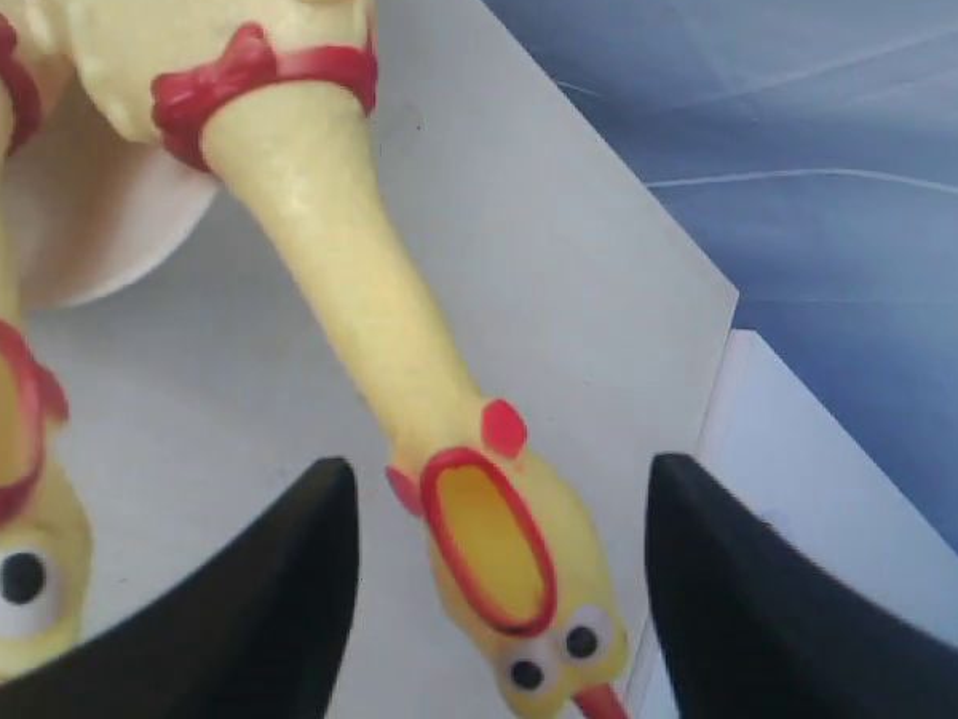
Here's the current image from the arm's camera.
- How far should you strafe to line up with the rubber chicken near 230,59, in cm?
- left 5.5 centimeters
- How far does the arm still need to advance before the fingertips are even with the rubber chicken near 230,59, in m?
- 0.069 meters
